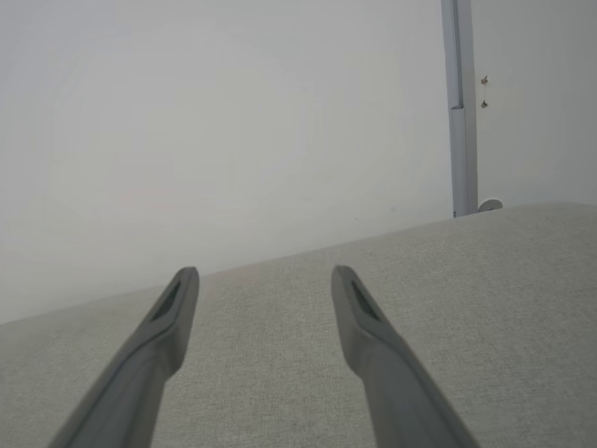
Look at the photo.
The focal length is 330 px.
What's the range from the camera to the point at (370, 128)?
~56.0 centimetres
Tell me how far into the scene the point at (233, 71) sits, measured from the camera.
~50.8 centimetres
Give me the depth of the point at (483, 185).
~67.4 centimetres
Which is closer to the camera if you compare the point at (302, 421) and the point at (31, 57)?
The point at (302, 421)
